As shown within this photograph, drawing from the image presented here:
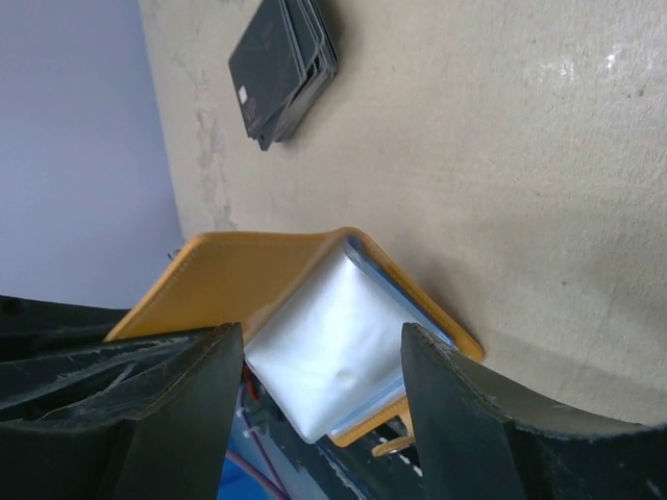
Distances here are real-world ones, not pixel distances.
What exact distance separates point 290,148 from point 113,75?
1.512 ft

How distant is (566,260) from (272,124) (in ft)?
0.597

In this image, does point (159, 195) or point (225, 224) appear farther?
point (159, 195)

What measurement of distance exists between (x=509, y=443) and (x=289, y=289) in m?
0.141

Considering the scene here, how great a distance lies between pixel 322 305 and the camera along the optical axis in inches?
7.98

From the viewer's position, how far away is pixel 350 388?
0.209 meters

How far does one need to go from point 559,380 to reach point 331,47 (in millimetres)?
184

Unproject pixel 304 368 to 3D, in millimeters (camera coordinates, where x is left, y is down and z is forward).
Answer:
(14, 56, 215)

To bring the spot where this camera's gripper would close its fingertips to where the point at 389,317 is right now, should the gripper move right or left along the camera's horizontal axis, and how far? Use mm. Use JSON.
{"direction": "right", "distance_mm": 28}

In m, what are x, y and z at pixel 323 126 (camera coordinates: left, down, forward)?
(0.006, -0.071, 0.263)

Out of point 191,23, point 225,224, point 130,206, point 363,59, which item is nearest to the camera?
point 363,59

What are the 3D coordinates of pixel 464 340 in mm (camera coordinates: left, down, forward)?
(-55, 38, 190)

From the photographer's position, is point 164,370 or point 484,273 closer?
point 164,370

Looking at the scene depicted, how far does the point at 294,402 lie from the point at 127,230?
55.3 centimetres

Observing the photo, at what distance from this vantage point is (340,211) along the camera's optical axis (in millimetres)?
268

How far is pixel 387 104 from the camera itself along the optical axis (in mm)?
211

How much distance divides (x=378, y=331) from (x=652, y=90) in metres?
0.126

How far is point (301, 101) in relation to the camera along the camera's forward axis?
0.252 meters

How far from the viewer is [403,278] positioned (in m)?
0.192

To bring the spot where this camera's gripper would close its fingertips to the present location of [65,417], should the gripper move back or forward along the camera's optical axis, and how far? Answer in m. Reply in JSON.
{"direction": "back", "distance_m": 0.081}

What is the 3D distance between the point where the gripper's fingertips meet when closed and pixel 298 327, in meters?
0.065

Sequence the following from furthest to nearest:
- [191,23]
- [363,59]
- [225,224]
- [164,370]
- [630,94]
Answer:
[225,224] > [191,23] > [363,59] > [630,94] > [164,370]

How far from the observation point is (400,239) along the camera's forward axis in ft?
0.742

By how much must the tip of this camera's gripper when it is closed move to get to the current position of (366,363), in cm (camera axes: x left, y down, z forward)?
(-1.9, 2.2, 5.4)

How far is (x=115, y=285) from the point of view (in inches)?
27.03

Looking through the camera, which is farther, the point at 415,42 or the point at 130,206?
the point at 130,206

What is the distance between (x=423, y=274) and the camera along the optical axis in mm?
218
